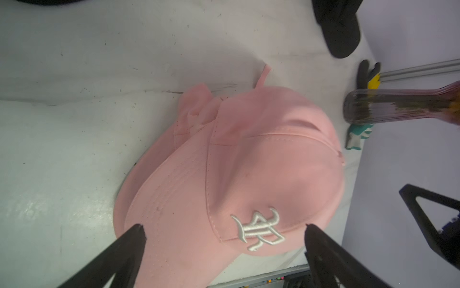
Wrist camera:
From the camera's view, if the gripper moved a little rightward, would the space between it and the brim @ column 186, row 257 get smaller or larger? Return JSON.
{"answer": "larger"}

Taking rightward in the camera view as positive, is the sideways position of the brim minus that of the gripper negative or positive? Return JSON.
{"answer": "negative"}

